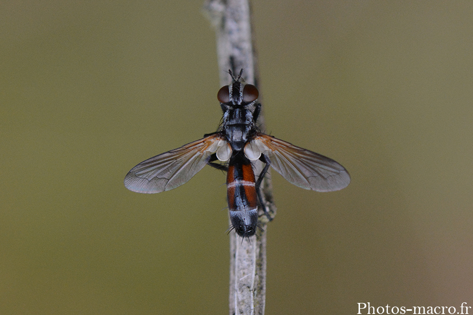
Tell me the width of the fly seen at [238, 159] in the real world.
0.5 inches
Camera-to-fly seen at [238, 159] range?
1.1 inches
